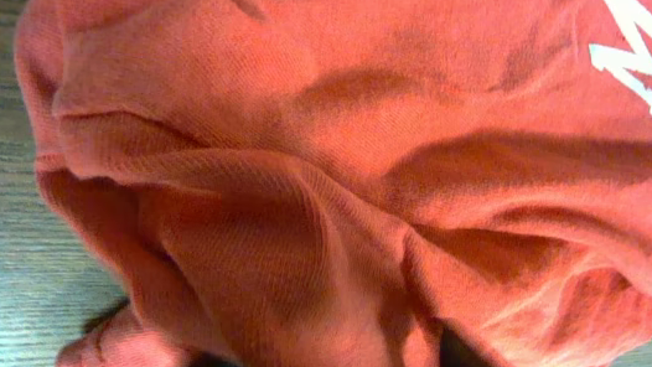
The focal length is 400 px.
Q1. Is the spot at pixel (166, 326) more in the foreground than the spot at pixel (4, 225)?
a) Yes
b) No
A1. a

Q2. Next: the spot at pixel (595, 265) or the spot at pixel (306, 133), which is closer to the camera?
a) the spot at pixel (306, 133)
b) the spot at pixel (595, 265)
A2. a

Q3. Tell me the distance between the camera and the spot at pixel (58, 135).
a) 0.09 meters
b) 0.02 meters
c) 0.01 meters
d) 0.05 meters
A3. a

